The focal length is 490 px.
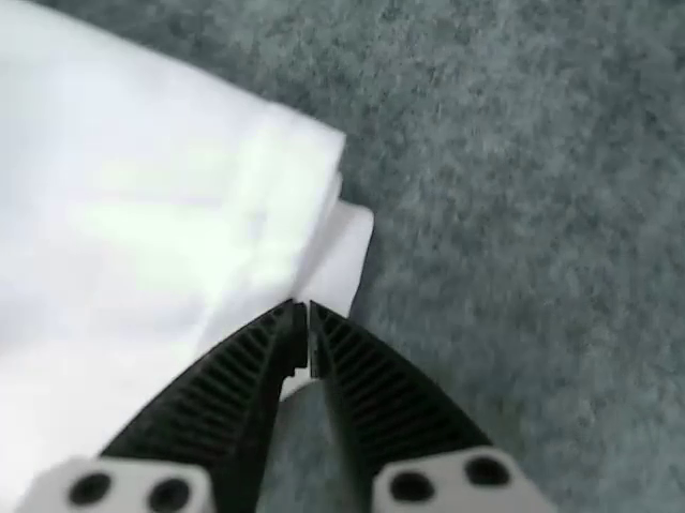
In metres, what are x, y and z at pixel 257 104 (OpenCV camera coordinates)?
(-0.022, -0.039, 0.125)

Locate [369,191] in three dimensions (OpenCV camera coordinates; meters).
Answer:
(0.008, -0.019, 0.138)

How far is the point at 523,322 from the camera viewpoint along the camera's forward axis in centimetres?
15.7

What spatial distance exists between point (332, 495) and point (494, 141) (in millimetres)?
124

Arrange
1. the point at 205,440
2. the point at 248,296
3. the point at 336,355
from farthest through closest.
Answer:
the point at 248,296, the point at 336,355, the point at 205,440

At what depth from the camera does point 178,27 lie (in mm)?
119

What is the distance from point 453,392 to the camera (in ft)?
0.525

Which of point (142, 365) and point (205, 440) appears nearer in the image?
point (205, 440)

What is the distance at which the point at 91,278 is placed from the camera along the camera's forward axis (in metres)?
0.128

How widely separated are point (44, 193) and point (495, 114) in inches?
4.78

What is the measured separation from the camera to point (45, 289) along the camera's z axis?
0.418 feet

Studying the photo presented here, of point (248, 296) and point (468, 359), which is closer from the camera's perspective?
point (248, 296)

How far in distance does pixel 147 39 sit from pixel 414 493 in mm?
116

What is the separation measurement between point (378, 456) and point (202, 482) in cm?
2.8

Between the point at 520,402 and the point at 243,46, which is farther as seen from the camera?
the point at 520,402

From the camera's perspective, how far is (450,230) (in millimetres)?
145

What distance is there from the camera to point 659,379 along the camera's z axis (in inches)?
6.69

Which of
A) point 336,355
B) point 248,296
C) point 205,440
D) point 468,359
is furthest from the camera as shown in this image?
point 468,359

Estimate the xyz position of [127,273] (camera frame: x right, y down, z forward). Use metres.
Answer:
(-0.057, 0.005, 0.128)

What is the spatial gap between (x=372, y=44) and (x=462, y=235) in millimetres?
59

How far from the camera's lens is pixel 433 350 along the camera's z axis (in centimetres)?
15.5

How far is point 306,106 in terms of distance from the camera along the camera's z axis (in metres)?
0.129

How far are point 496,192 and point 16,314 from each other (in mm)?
137
